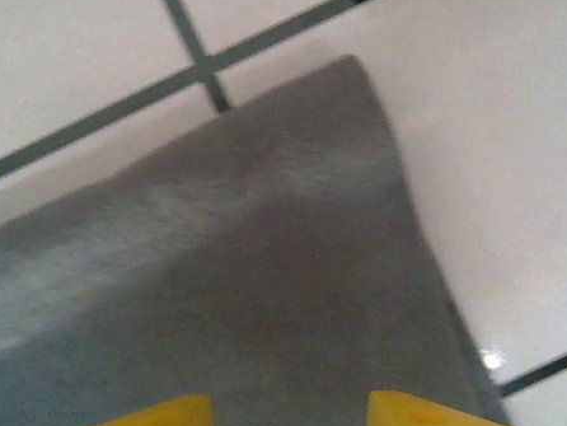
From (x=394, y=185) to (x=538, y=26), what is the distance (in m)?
0.049

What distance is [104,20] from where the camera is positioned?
0.361 ft

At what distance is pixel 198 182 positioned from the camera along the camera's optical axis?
0.372ft

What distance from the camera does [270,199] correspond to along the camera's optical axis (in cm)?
11.4

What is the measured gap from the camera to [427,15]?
0.113 metres

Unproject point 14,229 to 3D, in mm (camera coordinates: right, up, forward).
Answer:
(-61, -4, 112)

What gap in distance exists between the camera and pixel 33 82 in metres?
0.110

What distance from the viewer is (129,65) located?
111 mm

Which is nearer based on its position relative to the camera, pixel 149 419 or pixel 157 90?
pixel 149 419

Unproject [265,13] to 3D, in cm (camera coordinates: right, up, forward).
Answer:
(-0.4, 4.4, 11.1)

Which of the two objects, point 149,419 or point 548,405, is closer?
point 149,419

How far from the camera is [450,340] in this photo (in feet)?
0.390

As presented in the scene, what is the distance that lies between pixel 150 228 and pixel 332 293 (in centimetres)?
4.4

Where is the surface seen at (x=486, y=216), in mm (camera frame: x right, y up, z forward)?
(47, -1, 118)

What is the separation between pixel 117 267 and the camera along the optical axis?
11.4cm

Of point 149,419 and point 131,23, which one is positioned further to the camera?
point 131,23

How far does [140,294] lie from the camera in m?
0.115

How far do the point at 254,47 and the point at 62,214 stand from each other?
0.187 ft

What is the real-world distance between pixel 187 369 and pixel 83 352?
25 millimetres

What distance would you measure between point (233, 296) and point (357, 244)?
0.031 meters

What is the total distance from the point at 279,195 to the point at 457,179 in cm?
4.1
